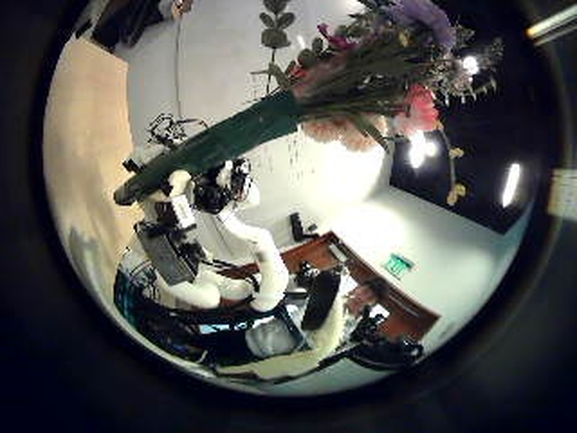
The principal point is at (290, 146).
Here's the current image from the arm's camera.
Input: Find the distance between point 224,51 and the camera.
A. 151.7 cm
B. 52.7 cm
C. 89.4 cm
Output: C.
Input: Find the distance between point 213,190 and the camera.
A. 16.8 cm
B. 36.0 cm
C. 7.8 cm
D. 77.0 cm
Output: A.
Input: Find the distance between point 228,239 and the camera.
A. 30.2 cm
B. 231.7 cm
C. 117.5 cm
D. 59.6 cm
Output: C.
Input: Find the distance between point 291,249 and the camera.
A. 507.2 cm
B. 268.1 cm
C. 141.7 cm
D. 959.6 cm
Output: C.
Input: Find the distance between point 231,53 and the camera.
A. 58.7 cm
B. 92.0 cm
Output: B.
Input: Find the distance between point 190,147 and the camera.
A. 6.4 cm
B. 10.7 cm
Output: B.
